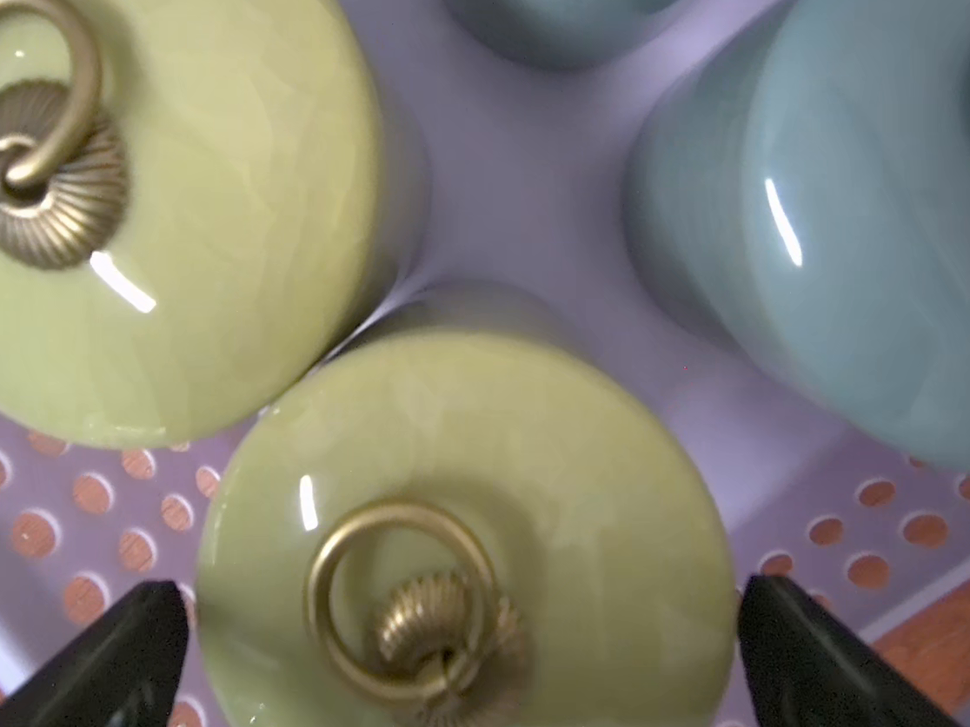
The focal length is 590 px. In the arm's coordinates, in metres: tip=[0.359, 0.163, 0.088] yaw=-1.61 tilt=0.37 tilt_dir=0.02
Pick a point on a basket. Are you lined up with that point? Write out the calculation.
Basket: pixel (26, 525)
Where the gripper would land: (470, 617)
Gap right in the image ≈ -0.080 m
Gap up in the image ≈ 0.008 m
Image right, in the arm's axes = (cos(yaw), sin(yaw)) = (cos(-1.61), sin(-1.61)) = (-0.039, -0.999)
Image up, in the arm's axes = (-sin(yaw), cos(yaw)) = (0.999, -0.039)
Move = gap right × image right + gap up × image up = -0.080 × (-0.039, -0.999) + 0.008 × (0.999, -0.039) = (0.011, 0.080) m
Goal = tip + move = (0.359, 0.163) + (0.011, 0.080) = (0.370, 0.243) m
Length of the move = √(0.011² + 0.080²) = 0.081 m
Lined up (within 0.02 m)? 0.081 ≥ 0.02, so no
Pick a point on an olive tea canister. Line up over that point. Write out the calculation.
Olive tea canister: pixel (142, 181)
Where the gripper would land: (470, 617)
Gap right in the image ≈ -0.041 m
Gap up in the image ≈ 0.063 m
Image right, in the arm's axes = (cos(yaw), sin(yaw)) = (cos(-1.61), sin(-1.61)) = (-0.039, -0.999)
Image up, in the arm's axes = (-sin(yaw), cos(yaw)) = (0.999, -0.039)
Move = gap right × image right + gap up × image up = -0.041 × (-0.039, -0.999) + 0.063 × (0.999, -0.039) = (0.065, 0.039) m
Goal = tip + move = (0.359, 0.163) + (0.065, 0.039) = (0.424, 0.202) m
Length of the move = √(0.065² + 0.039²) = 0.076 m
Lined up already (within 0.02 m)? 0.076 ≥ 0.02, so no
